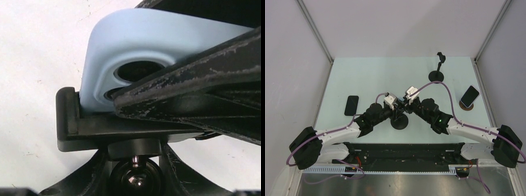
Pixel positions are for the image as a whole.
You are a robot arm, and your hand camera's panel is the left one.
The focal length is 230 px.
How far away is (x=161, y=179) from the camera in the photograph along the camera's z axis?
11.6 centimetres

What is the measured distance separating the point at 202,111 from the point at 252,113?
1.9cm

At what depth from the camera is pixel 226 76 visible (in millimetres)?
60

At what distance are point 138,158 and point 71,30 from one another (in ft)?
1.09

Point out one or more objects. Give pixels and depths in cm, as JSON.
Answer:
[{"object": "black phone stand", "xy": [76, 125], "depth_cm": 10.7}]

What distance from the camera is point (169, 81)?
73 millimetres

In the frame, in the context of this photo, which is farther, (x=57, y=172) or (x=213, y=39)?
(x=57, y=172)

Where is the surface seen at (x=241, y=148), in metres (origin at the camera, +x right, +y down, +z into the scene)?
(0.163, 0.074, 0.324)

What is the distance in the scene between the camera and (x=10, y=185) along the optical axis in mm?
262

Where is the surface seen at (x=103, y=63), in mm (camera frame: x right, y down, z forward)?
(-9, -11, 75)

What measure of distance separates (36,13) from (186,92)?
40.6cm

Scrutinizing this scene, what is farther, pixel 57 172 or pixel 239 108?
pixel 57 172

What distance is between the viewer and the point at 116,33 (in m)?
0.07

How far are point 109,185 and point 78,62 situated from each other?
277 mm

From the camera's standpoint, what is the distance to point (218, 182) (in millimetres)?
294

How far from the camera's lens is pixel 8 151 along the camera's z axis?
11.11 inches

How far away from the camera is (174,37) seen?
0.07 meters

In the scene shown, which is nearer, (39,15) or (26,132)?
(26,132)
